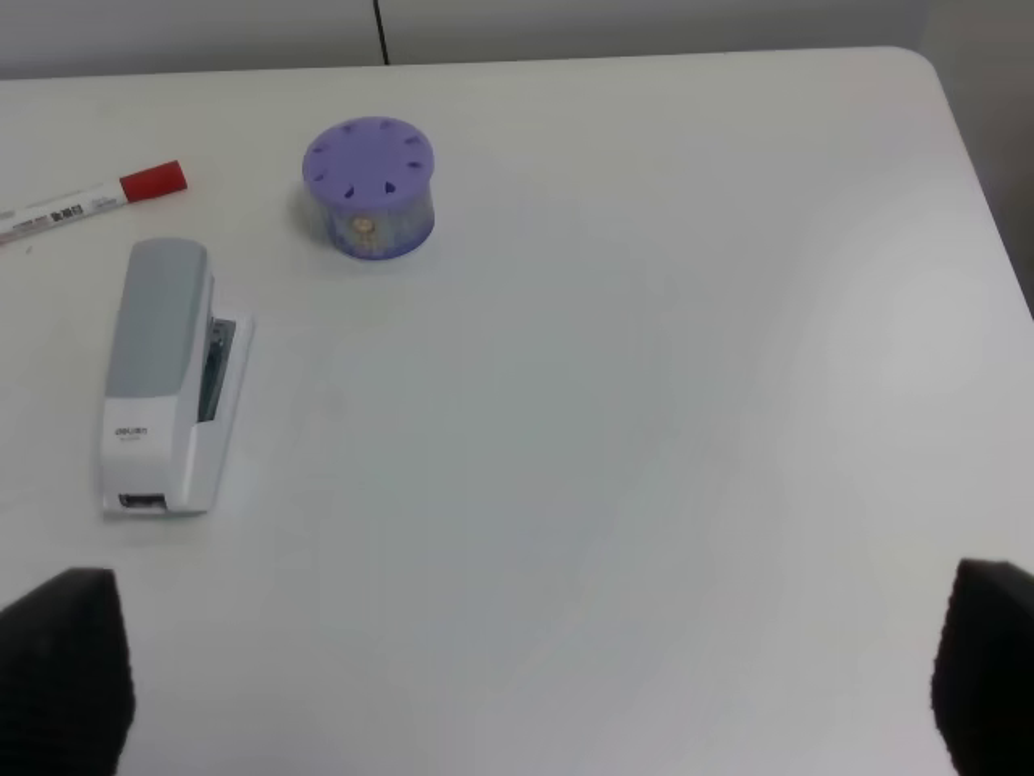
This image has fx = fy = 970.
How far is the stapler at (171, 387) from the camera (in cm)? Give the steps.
True size ≈ 13.5 cm
Endpoints: (147, 513), (200, 246)
Apparent size = sqrt((200 - 147)^2 + (513 - 246)^2) = 272 px
Distance = focal length * true size / apparent size = 970 * 13.5 / 272 = 48.1 cm
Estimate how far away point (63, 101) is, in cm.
69.9
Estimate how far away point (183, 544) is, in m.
0.481
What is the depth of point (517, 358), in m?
0.543
